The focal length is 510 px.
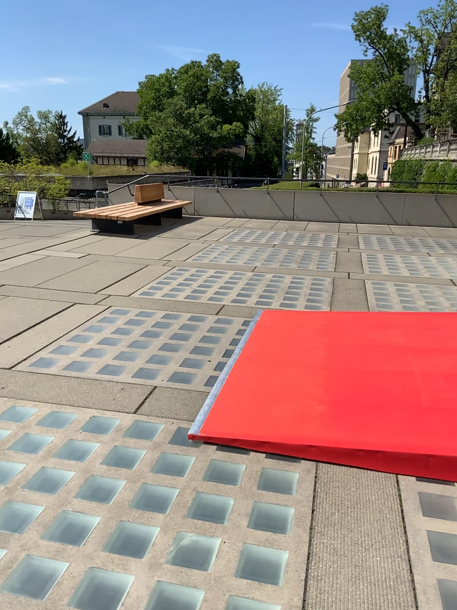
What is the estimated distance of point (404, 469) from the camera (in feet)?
8.25

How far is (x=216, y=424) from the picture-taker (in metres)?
2.94

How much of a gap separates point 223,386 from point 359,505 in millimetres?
1326

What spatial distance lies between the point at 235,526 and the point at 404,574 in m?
0.69

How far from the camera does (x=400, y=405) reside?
3014 millimetres

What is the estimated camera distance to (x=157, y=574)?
192 centimetres

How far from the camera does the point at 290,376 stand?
139 inches

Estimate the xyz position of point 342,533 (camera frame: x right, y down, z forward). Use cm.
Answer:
(48, 99, 212)

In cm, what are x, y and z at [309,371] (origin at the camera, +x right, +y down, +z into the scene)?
(58, 52, 358)

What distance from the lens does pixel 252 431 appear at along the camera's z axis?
111 inches

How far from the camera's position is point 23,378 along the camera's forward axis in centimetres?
356

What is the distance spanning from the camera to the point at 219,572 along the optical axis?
1.93 metres

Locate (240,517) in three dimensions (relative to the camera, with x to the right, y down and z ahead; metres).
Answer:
(0.06, 0.96, 2.23)

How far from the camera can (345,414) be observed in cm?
294

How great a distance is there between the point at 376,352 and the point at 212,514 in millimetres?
2062
